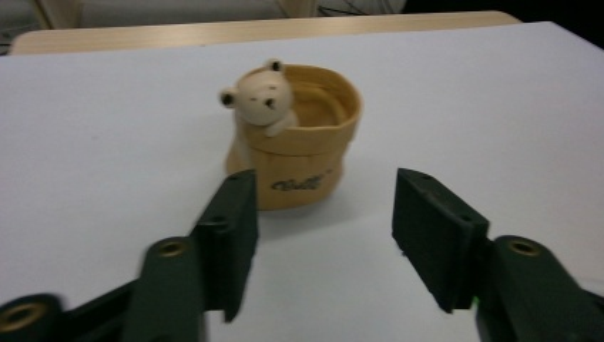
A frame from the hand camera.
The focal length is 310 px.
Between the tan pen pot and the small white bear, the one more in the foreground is the small white bear.
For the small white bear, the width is 2.8 cm.
